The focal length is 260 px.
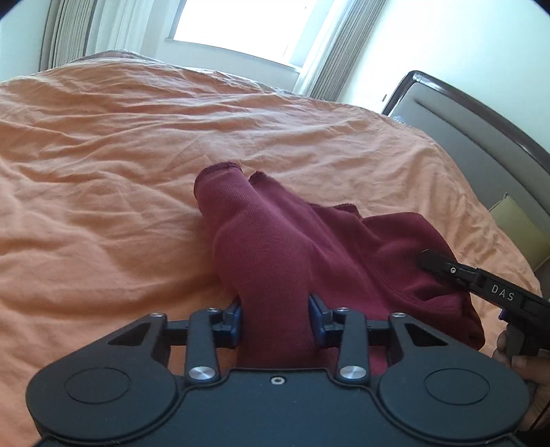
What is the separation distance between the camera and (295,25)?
7.760ft

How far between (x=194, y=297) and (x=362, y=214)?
28.0 cm

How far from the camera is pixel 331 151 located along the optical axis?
497mm

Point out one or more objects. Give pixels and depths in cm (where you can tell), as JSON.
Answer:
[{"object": "maroon garment", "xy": [292, 248]}, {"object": "orange bed", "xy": [103, 172], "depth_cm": 22.6}]

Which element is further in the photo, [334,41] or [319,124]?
[334,41]

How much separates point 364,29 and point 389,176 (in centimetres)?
258.4

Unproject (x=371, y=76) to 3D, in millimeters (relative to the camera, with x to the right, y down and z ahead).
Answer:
(894, -1568, 2008)

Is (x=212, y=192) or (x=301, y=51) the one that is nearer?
(x=212, y=192)

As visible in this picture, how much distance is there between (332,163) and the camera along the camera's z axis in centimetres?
45.9

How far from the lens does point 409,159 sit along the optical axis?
581 mm

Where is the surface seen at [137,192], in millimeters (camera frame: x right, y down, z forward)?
(-145, -48, 232)

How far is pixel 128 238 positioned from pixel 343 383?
0.203 metres

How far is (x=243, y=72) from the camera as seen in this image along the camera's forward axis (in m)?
2.228

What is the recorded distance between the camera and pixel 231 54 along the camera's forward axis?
2.048 m

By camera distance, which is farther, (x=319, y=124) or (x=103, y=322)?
(x=319, y=124)

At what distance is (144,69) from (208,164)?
1.140ft

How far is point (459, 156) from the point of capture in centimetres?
115.8

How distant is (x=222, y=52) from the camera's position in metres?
1.997
